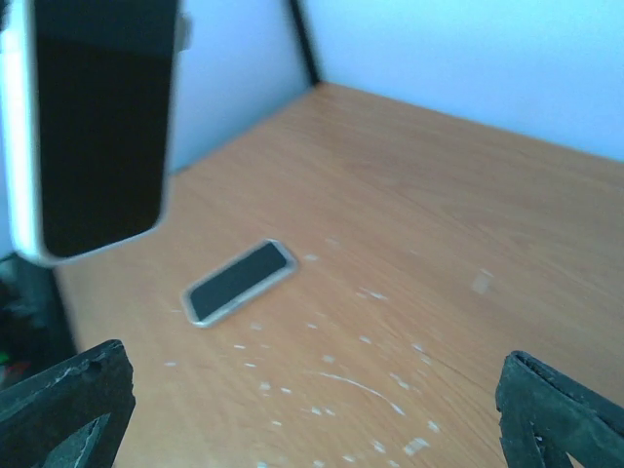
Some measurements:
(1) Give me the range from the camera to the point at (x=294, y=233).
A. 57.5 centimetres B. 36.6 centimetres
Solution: A.
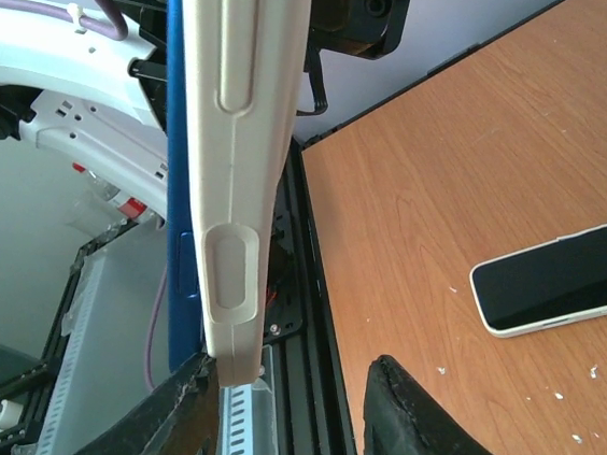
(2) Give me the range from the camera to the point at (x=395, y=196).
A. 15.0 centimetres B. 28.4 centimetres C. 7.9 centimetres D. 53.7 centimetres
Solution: D.
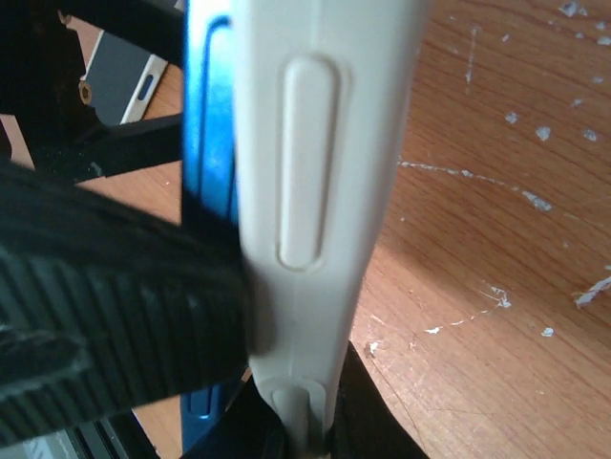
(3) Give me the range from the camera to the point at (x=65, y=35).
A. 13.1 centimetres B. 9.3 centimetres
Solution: B.
